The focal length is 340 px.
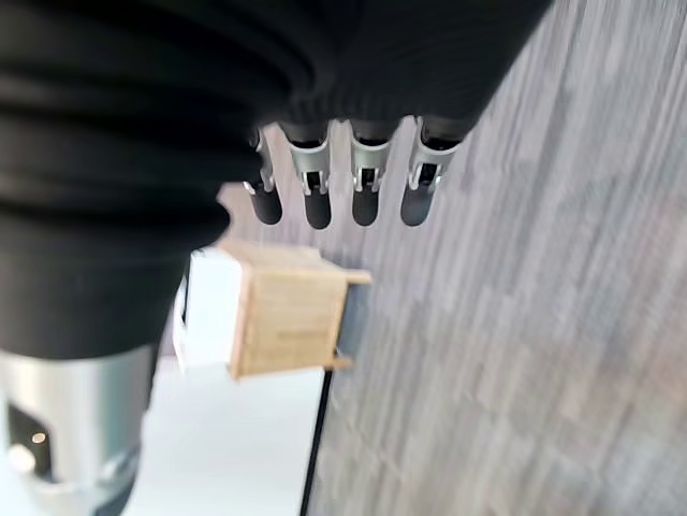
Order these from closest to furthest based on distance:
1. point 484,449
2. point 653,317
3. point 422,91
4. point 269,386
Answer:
point 422,91, point 653,317, point 484,449, point 269,386

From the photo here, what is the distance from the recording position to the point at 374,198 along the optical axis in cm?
16.1

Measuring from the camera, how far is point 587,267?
0.657 metres

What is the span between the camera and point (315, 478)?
58.78 inches

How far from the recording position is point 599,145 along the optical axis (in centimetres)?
64.3

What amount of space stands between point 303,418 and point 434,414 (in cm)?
69.4

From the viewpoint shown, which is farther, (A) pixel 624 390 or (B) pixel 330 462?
(B) pixel 330 462

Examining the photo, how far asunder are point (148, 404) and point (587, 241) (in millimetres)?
802

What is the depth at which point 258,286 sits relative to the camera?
3.355 feet

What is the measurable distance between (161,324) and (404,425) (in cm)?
111.4

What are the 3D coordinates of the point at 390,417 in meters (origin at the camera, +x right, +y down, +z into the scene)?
(0.204, 0.464, 1.101)

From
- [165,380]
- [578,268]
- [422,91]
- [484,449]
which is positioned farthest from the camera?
[165,380]

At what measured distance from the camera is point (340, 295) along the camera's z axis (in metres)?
1.174

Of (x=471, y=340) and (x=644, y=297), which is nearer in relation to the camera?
(x=644, y=297)

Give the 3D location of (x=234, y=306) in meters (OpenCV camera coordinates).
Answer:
(-0.291, 0.102, 1.063)

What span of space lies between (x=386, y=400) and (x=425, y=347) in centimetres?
25.8

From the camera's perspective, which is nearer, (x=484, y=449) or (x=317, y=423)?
(x=484, y=449)

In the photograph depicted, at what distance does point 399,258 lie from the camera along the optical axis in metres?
1.060

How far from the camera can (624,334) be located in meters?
0.609

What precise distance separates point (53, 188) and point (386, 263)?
1.085 meters

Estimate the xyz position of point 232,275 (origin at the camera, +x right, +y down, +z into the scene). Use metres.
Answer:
(-0.291, 0.004, 1.038)

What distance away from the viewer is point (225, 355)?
108.3cm

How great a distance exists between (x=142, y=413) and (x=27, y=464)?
0.020m
